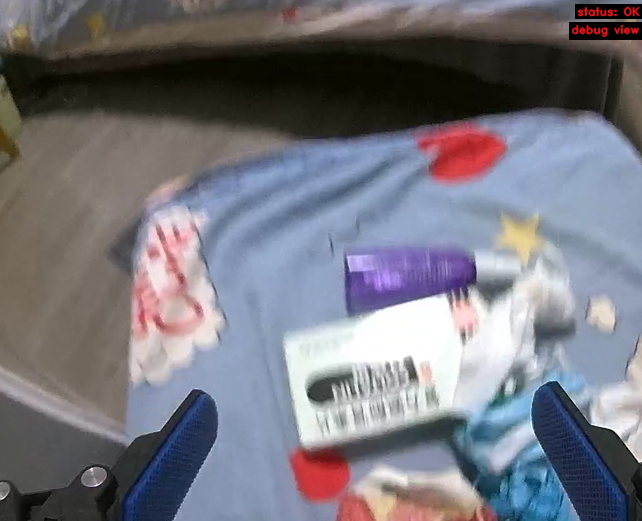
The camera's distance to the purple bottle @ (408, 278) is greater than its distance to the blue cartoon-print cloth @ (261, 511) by 56 millimetres.
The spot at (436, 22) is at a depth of 476 millimetres.
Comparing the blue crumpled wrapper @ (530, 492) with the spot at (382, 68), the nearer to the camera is the blue crumpled wrapper @ (530, 492).
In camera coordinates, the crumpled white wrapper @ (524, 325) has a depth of 209 millimetres.
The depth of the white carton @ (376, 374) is 219 millimetres.
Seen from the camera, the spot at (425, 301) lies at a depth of 242 millimetres.
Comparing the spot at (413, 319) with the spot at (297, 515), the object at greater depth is the spot at (413, 319).
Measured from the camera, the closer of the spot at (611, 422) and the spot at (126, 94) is the spot at (611, 422).
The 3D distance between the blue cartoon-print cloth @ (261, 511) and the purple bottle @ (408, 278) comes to 175 millimetres.
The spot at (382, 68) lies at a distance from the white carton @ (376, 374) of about 829 millimetres.
